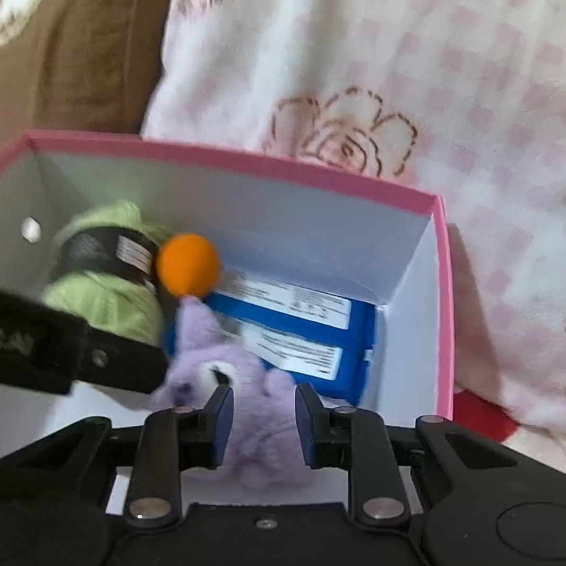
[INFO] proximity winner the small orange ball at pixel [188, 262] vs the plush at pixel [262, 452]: The plush
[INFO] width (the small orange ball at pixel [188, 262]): 4.0 cm
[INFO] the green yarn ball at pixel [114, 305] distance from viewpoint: 19.7 cm
